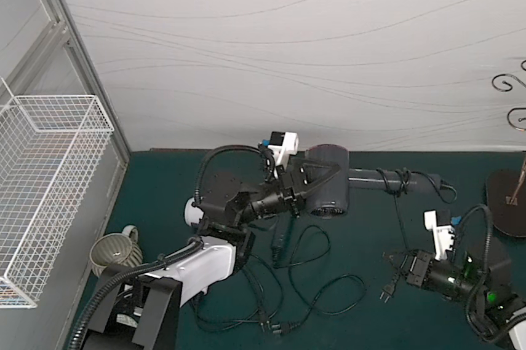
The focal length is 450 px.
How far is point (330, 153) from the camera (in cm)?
76.6
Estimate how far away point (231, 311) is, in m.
0.951
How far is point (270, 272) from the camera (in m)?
1.010
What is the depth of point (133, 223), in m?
1.005
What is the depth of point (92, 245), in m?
0.956
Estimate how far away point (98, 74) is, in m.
1.071
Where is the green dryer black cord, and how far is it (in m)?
(364, 284), 0.969 m
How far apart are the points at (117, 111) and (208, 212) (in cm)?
66.0
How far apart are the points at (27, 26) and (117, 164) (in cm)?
44.9
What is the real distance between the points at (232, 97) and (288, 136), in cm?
43.3
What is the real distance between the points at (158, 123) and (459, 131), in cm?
79.2
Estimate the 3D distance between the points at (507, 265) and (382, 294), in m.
0.242
